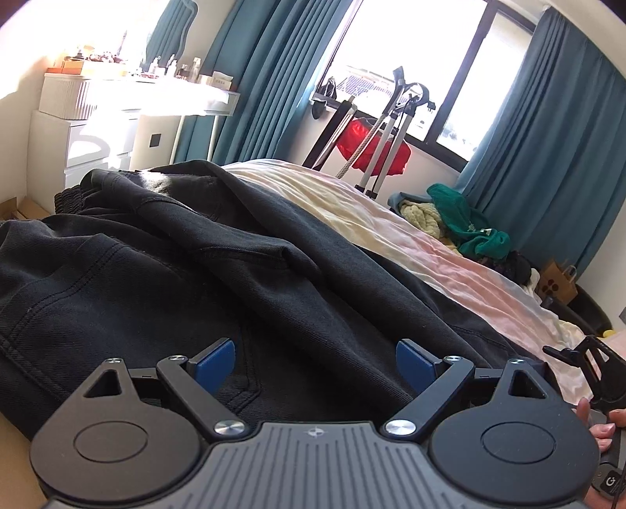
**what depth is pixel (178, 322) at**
About 19.6 cm

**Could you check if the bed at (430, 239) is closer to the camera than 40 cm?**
No

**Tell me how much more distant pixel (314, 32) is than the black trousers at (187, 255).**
About 111.8 cm

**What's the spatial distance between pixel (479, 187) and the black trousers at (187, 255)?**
About 181.9 cm

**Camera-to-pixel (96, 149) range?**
About 77.8 cm

